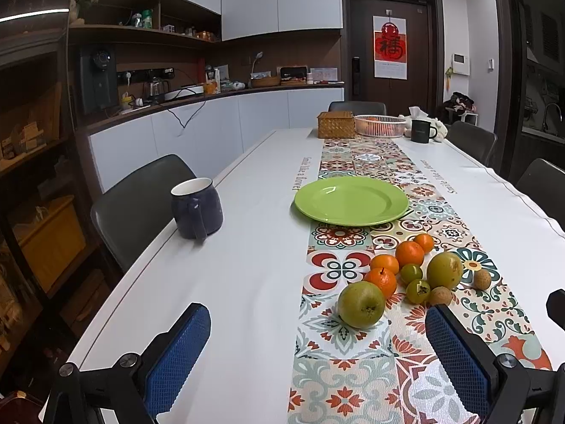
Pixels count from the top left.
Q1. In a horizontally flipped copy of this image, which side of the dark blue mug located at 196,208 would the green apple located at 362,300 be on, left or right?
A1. Left

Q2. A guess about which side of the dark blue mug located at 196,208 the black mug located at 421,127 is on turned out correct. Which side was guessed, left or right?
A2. Right

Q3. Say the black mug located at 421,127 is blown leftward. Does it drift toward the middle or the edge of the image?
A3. The middle

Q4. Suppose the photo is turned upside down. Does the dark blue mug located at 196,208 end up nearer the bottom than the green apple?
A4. Yes

